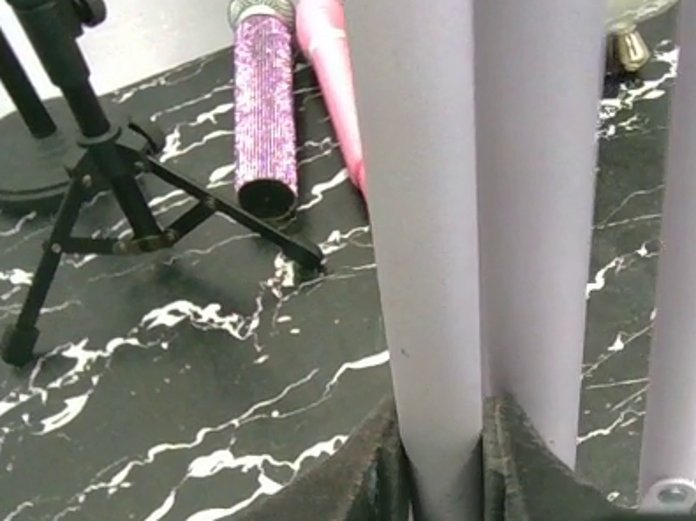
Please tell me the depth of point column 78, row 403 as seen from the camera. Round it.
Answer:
16 inches.
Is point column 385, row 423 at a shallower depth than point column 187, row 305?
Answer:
Yes.
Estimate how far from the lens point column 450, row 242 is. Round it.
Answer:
4 inches.
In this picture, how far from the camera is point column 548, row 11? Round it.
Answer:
4 inches.
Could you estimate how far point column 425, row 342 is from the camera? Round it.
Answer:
4 inches.
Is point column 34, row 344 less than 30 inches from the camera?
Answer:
Yes.
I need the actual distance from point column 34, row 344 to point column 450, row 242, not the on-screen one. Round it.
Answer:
15 inches.
